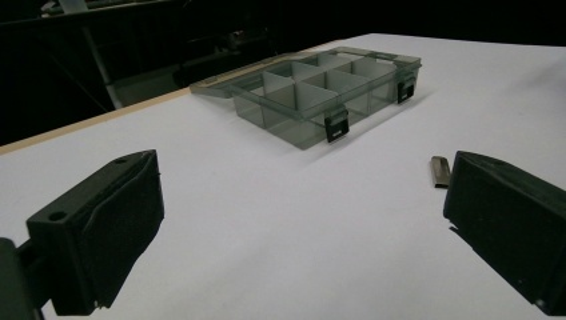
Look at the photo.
If I'm looking through this camera, how far away is point 374,160?
A) 36.1 cm
B) 25.1 cm
C) 12.1 cm
D) 17.4 cm
B)
Estimate the camera's range to point 466,279.
A) 7.9 cm
B) 29.2 cm
C) 15.2 cm
C)
Do you think point 543,72 or point 411,251 is closer to the camera?
A) point 543,72
B) point 411,251
B)
which is nearer, point 163,271 or point 247,82
A) point 247,82
B) point 163,271
B)
Checking: how far is point 433,79 from my camera right now?
A) 19.7 cm
B) 4.7 cm
C) 9.7 cm
D) 40.2 cm
D)
I'd like to know the distance between point 411,251 and point 433,79.
A) 31.5 cm
B) 45.7 cm
C) 15.0 cm
D) 21.7 cm
A)
what is distance between point 543,72 and point 374,160
A) 32.0 cm
B) 5.5 cm
C) 17.8 cm
D) 9.9 cm
A)
